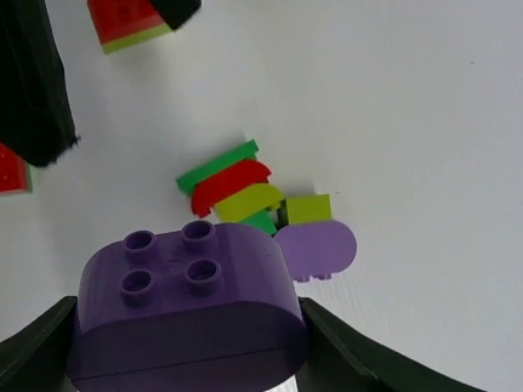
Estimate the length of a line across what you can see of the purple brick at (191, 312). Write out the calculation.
Physical size: about 5.6 cm
Edges: (75, 330), (296, 296)
Size in pixels = sqrt((296 - 75)^2 + (330 - 296)^2) = 224 px
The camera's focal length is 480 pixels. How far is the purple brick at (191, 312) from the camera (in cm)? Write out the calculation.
Depth = focal length * physical size / size in pixels = 480 * 5.6 / 224 = 12.0 cm
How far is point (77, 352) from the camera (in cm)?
11.7
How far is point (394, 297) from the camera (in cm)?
37.4
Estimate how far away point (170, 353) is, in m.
0.118
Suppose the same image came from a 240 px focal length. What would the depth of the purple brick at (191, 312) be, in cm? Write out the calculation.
Depth = focal length * physical size / size in pixels = 240 * 5.6 / 224 = 6.0 cm
